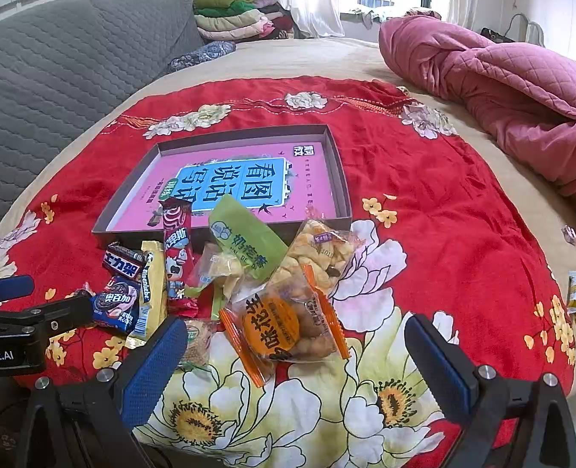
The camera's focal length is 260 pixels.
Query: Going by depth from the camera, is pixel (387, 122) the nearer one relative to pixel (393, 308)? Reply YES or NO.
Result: NO
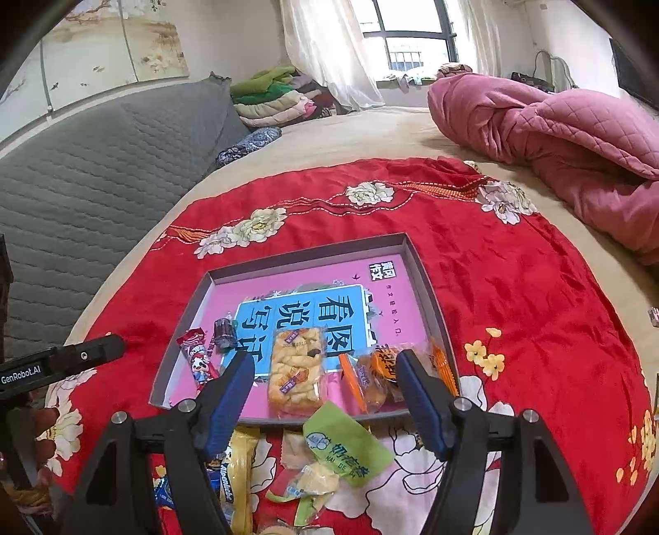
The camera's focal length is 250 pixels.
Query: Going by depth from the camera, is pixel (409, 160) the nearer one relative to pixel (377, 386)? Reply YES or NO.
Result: NO
